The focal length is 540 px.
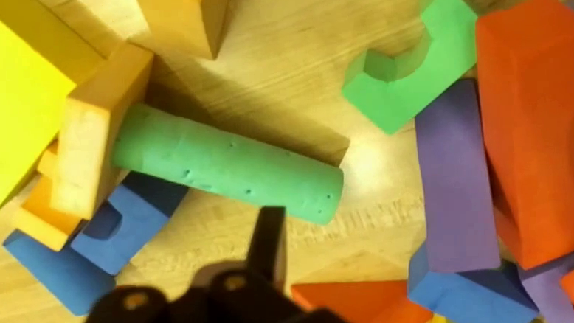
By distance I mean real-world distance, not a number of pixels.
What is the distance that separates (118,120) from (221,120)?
7.3 cm

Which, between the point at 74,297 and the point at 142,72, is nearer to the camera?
the point at 142,72

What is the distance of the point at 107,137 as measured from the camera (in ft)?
0.92

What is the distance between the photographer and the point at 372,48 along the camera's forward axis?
0.983ft

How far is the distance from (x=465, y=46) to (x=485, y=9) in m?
0.04

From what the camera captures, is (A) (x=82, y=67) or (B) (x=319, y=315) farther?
(A) (x=82, y=67)

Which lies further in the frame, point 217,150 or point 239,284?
point 217,150

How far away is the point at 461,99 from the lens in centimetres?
29.0

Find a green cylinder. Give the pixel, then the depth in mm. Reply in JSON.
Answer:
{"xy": [229, 163], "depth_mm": 309}

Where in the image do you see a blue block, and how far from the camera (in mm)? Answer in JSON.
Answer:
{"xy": [468, 301], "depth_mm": 326}

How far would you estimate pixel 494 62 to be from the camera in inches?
9.02

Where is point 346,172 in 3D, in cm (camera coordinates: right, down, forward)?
(3.8, 0.7, 34.4)

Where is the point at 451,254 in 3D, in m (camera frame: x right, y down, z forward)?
(0.086, 0.049, 0.275)

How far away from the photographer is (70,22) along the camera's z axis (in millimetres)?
334

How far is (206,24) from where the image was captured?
0.28m

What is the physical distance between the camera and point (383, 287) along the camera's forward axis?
378 millimetres

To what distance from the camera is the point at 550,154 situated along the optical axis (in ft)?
0.81

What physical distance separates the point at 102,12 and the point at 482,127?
0.23m

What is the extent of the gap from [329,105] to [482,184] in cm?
10.1
